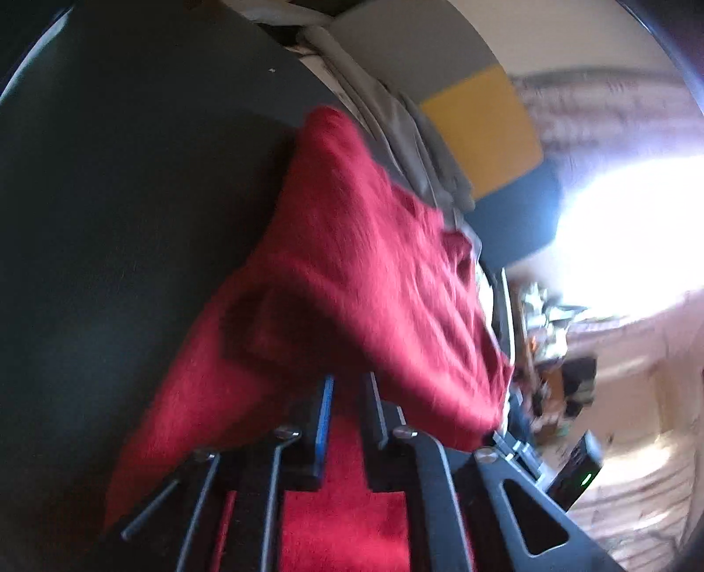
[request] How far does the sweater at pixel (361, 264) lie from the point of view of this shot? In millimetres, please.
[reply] 127 millimetres or so.
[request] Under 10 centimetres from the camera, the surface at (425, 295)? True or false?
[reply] False.
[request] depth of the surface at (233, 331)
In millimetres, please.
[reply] I'd say 111 millimetres.
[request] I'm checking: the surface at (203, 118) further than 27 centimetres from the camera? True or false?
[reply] False.
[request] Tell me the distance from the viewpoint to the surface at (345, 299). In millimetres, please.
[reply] Maybe 117 millimetres.
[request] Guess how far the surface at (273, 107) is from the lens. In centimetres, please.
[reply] 17.2 centimetres.
